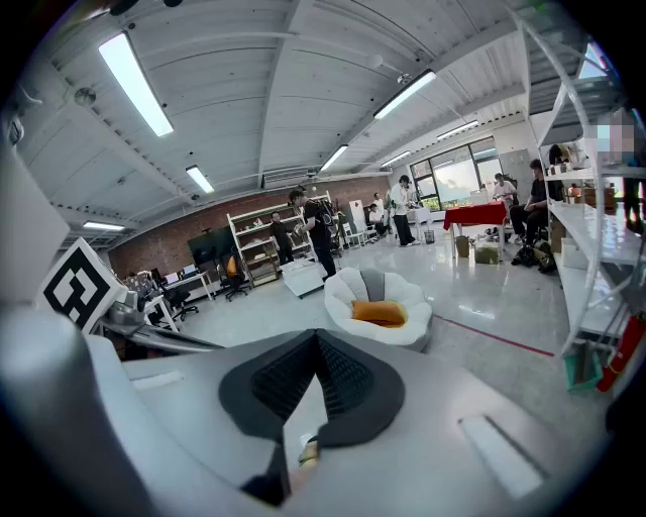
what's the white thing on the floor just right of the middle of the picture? a padded, petal-shaped armchair
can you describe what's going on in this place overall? it's a big open workspace with a white ceiling, strip lights, a brick wall and large windows at the back. several people are standing or sitting around among desks, shelves and a table with a red cover. part of a gripper with dark textured fingers shows up close at the bottom.
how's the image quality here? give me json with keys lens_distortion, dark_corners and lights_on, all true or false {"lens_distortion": true, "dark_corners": true, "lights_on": true}
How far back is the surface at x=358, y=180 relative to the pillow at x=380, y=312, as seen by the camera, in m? ~4.6 m
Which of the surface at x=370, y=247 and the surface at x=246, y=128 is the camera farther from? The surface at x=370, y=247
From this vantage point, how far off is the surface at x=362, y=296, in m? ~1.3 m
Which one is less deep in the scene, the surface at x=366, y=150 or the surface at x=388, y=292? The surface at x=388, y=292
